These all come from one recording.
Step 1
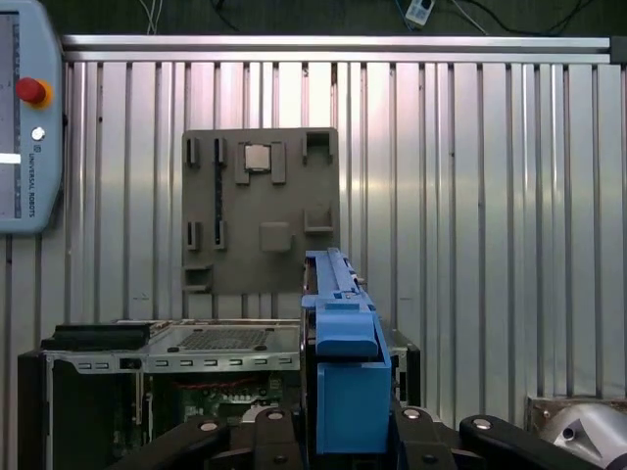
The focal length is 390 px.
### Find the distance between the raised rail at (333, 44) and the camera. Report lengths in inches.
20.8 inches

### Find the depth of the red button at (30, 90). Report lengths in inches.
18.3 inches

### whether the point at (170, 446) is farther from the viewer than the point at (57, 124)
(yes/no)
No

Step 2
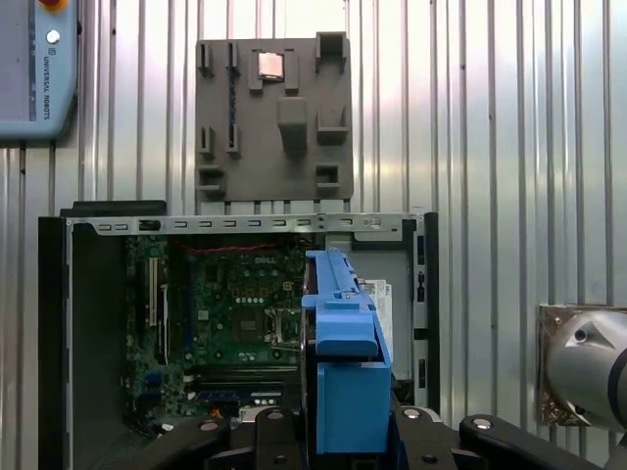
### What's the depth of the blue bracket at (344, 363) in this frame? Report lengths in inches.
4.3 inches

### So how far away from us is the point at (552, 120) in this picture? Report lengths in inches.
20.8 inches

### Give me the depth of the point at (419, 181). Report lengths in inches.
20.6 inches

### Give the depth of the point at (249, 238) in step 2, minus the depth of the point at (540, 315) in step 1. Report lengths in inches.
-6.4 inches

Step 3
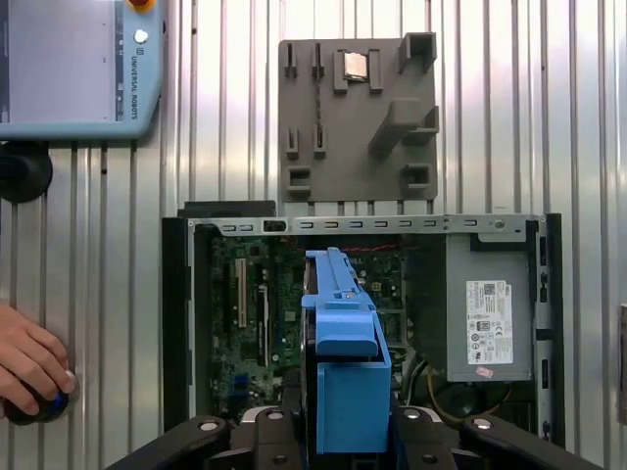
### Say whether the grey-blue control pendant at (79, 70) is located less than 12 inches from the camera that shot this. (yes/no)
No

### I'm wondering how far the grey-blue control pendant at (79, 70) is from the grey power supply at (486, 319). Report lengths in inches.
22.0 inches

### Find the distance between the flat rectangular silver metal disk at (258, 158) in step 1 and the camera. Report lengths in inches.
19.9 inches

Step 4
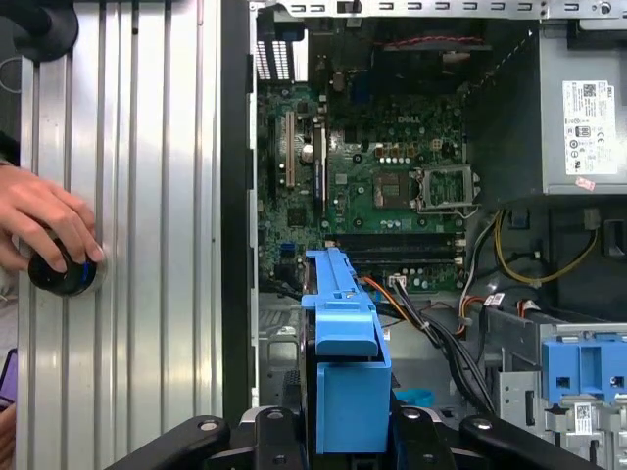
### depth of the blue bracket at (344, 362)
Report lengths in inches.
4.3 inches

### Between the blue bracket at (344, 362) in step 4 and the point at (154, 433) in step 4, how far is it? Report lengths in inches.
17.6 inches

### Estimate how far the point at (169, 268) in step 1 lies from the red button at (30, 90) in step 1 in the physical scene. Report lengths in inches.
10.7 inches

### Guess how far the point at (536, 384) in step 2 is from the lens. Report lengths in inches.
20.5 inches

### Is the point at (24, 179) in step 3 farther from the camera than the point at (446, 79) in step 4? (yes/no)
Yes

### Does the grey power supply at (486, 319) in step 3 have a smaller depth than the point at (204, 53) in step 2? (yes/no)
Yes

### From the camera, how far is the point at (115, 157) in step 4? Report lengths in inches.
18.5 inches

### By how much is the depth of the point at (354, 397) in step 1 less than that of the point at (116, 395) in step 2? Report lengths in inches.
13.8 inches

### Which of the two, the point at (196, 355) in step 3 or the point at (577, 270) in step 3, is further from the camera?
The point at (577, 270) in step 3

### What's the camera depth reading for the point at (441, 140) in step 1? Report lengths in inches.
20.8 inches

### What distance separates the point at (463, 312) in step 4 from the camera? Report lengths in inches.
16.8 inches

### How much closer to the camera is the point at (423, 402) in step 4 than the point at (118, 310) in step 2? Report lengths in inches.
7.1 inches

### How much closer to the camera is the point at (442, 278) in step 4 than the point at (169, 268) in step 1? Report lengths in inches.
2.7 inches

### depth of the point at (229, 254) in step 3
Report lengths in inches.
19.6 inches

